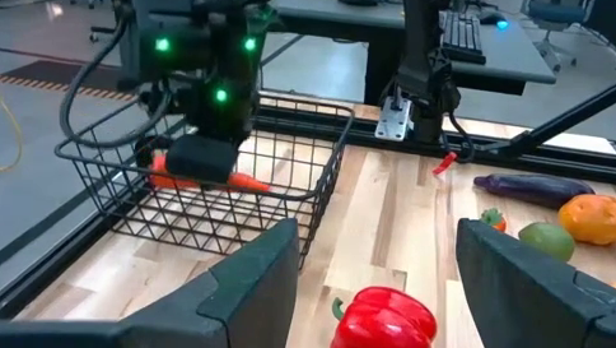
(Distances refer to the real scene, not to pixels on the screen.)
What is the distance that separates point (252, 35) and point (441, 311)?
1.099ft

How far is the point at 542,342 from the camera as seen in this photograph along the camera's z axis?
2.55 inches

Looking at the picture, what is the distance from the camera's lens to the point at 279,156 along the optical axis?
0.678 meters

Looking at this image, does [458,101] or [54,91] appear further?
[54,91]

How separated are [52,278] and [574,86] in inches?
160.84

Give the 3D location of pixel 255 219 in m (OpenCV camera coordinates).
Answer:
(-0.067, 0.059, 0.547)

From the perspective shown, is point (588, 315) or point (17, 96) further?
point (17, 96)

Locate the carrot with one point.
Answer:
(231, 180)

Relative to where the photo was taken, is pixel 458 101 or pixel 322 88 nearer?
pixel 458 101

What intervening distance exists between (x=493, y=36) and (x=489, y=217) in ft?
2.874

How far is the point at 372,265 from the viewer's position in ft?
1.565

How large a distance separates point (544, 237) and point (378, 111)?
0.432 metres

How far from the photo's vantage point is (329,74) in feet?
11.266

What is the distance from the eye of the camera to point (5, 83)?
10.812 feet

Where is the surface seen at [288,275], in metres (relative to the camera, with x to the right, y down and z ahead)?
(-0.004, 0.022, 0.092)

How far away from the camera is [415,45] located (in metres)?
0.588

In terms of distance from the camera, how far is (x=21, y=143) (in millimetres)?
2534

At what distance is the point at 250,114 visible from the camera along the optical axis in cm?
45.2
